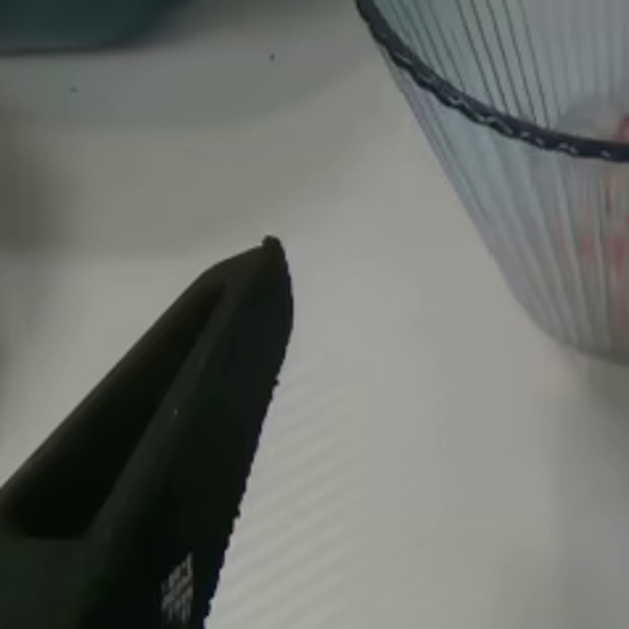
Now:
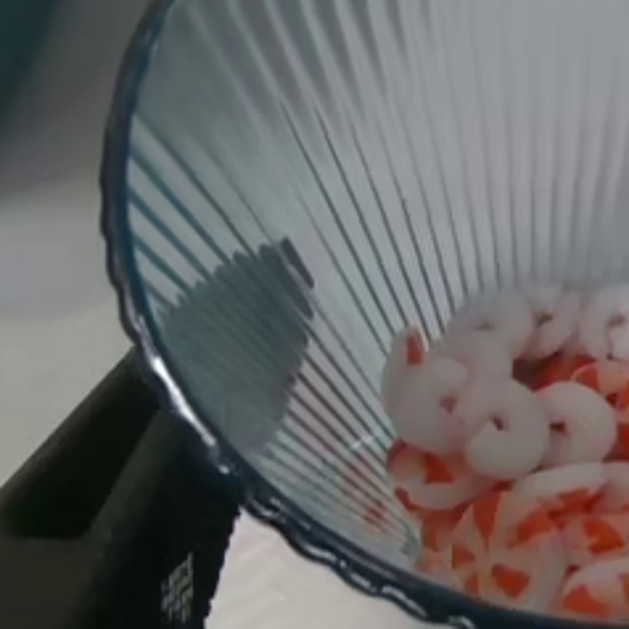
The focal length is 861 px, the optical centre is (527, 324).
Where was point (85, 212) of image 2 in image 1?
[261, 44]
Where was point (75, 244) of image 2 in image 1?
[254, 68]
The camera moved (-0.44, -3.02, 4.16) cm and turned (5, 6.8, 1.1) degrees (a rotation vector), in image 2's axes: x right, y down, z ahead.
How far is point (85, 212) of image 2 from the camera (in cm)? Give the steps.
In image 1: (261, 44)
Lens distortion: small
Without the rotation = (261, 44) rotated by (-5, -6.8, -1.1) degrees = (148, 121)
Shift in y = 121 - 212 = -91 px
Pixels from centre = 121 - 324 = -203 px
Depth = (focal length * move down - pixels from centre * move ahead) / shift = (861 * (-3.02) - (-203) * 4.16) / (-91) = (-2600.22 - (-844.48)) / (-91) = -1755.74 / (-91) = 19.3 cm
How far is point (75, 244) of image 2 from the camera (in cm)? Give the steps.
In image 1: (254, 68)
Lens distortion: small
Without the rotation = (254, 68) rotated by (-5, -6.8, -1.1) degrees = (140, 145)
Shift in y = 145 - 244 = -99 px
Pixels from centre = 145 - 324 = -179 px
Depth = (focal length * move down - pixels from centre * move ahead) / shift = (861 * (-3.02) - (-179) * 4.16) / (-99) = (-2600.22 - (-744.64)) / (-99) = -1855.58 / (-99) = 18.7 cm
